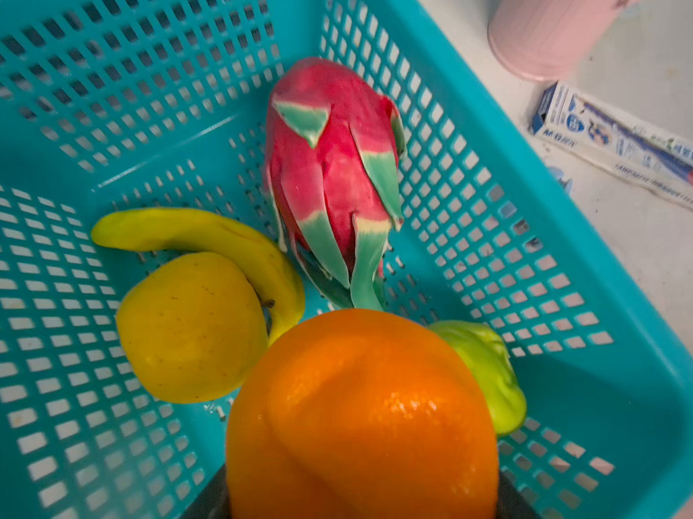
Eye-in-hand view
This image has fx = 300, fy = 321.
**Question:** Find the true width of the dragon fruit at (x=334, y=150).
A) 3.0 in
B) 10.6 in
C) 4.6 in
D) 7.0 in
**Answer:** A

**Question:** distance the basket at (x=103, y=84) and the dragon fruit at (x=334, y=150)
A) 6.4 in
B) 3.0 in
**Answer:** A

